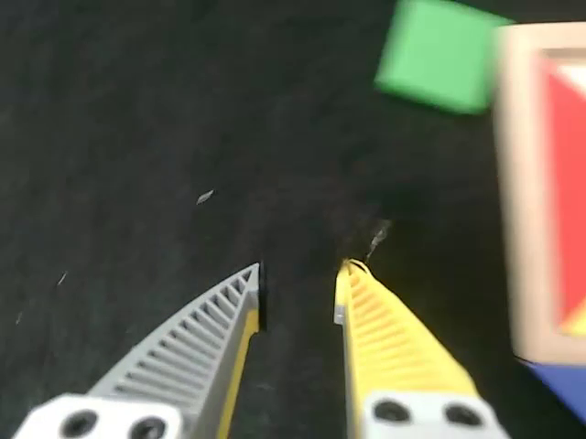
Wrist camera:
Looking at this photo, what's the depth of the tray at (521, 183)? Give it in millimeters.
It's roughly 150 millimeters from the lens.
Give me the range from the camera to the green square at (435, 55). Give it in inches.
It's roughly 6.0 inches from the lens.
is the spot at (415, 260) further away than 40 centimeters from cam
no
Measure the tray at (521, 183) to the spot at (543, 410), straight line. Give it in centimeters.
The distance is about 8.1 centimeters.
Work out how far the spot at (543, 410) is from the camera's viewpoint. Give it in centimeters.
About 14.8 centimeters.
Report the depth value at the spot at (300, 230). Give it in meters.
Depth: 0.159 meters.
